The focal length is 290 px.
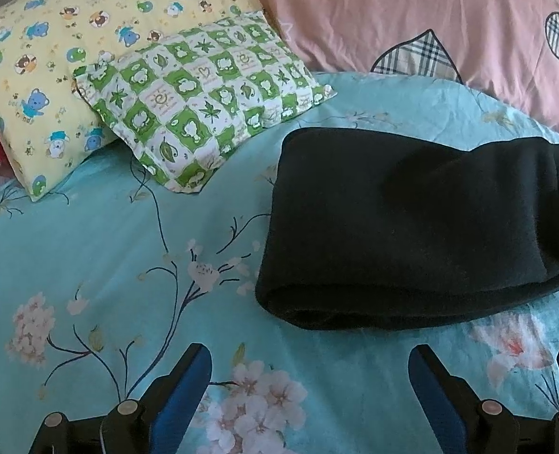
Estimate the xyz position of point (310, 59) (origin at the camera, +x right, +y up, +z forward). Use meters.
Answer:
(0.052, 0.341, 0.519)

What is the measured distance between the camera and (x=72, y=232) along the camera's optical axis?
0.830 feet

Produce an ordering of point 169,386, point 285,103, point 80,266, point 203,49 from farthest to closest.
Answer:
point 285,103 → point 203,49 → point 80,266 → point 169,386

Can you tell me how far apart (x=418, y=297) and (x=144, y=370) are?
155 millimetres

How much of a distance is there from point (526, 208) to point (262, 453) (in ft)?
0.660

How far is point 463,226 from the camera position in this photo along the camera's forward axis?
0.133m

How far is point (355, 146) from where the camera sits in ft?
0.648

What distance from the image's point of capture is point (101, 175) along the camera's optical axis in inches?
13.62

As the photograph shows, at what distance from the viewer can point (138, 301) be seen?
0.601 ft

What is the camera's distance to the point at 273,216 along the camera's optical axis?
0.518 ft

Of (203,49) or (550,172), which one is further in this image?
(203,49)

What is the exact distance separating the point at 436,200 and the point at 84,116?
37.9cm

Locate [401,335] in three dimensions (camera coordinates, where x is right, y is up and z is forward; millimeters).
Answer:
(69, -60, 147)

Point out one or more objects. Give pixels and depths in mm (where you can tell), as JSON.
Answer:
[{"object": "long bolster", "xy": [481, 34]}, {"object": "folded pants", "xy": [429, 229], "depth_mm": 136}, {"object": "bed", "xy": [78, 258], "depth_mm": 222}, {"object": "larger pillow", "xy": [78, 44]}, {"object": "small pillow", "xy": [202, 101], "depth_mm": 317}]

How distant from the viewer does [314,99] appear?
0.456m

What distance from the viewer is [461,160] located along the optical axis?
0.160m

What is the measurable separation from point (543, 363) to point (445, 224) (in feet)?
0.380

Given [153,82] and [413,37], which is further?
[413,37]
